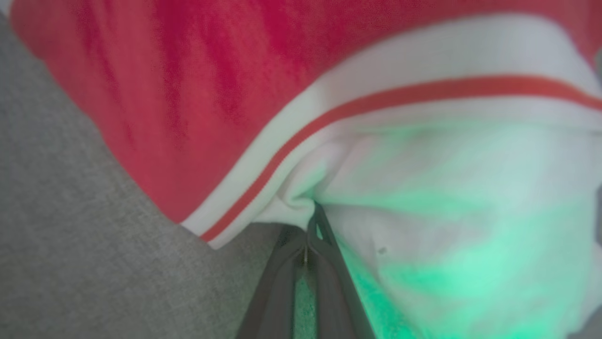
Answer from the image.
> So how far away from us is the surface at (43, 317) in this picture in centimeters? Reply in plain English.
7 centimeters, roughly.
